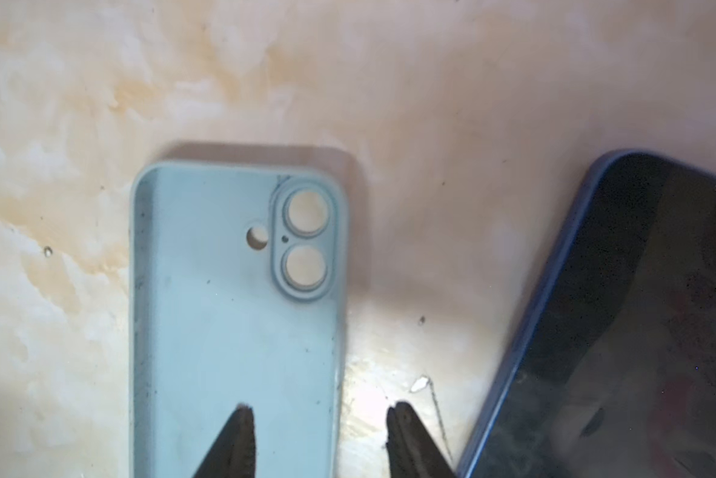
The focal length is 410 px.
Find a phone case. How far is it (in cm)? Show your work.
Pixel: (237, 336)
Endpoints: (132, 365), (341, 372)
Size in the image = √((341 − 132)² + (372 − 365)²) = 209 px
Real size ≈ 7.7 cm
Depth = focal length × real size / size in the image = 410 × 7.7 / 209 = 15.1 cm
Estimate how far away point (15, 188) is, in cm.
15.3
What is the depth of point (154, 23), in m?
0.141
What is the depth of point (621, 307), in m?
0.124
